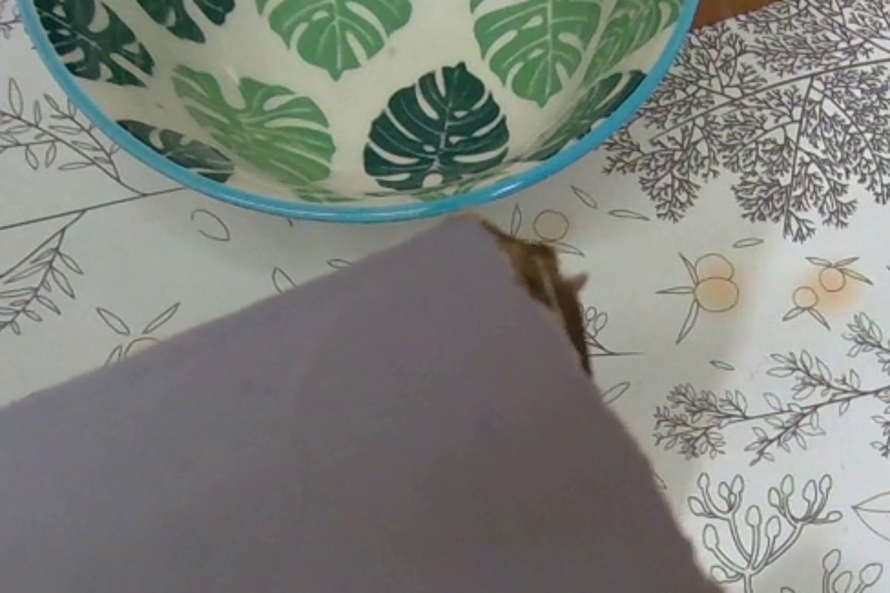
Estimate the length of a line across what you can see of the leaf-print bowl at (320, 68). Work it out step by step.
True span: about 10.2 cm
Opposite edges: (50, 69), (666, 69)
Span in pixels = 666 - 50 = 616 px
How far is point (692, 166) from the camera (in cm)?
18.2
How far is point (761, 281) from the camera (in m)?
0.177
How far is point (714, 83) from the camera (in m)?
0.187
